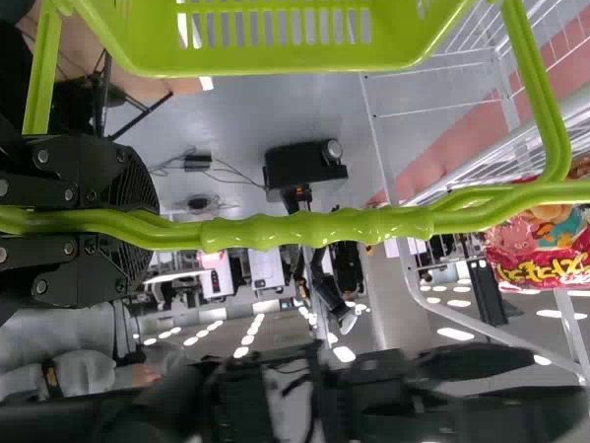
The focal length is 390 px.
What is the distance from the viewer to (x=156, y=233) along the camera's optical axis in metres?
0.162

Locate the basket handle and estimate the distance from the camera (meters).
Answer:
[319,227], 0.162 meters

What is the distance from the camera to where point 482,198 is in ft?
0.596

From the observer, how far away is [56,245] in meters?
0.138

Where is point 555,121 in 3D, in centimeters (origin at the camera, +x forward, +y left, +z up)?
(20.5, -13.8, 5.3)

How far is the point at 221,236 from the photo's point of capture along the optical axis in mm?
163

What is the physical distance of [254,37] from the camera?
0.370m

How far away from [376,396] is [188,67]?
0.303m

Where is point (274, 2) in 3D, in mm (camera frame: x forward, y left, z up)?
(345, 19, 197)

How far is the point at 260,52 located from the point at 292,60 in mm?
31

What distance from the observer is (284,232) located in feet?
0.533

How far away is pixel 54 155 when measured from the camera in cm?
13.7

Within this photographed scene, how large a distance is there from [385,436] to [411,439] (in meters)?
0.016

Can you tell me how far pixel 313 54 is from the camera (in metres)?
0.368
